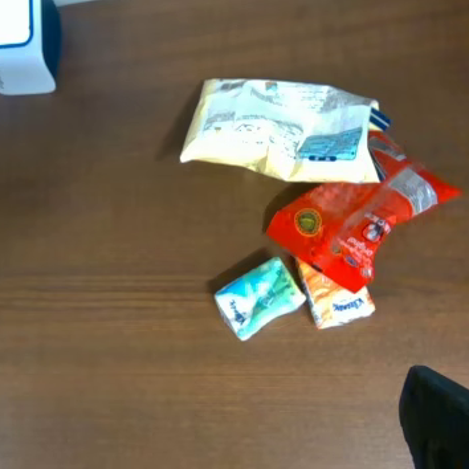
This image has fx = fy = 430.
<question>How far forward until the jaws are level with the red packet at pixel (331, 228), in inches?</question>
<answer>Approximately 11.7 inches</answer>
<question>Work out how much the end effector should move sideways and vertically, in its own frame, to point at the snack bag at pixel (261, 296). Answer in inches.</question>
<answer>Right: 2.6 inches, then down: 6.3 inches</answer>
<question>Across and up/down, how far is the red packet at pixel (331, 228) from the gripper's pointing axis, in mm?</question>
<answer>Right: 130 millimetres, then down: 96 millimetres</answer>
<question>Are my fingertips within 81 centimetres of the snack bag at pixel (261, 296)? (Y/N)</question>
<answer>Y</answer>
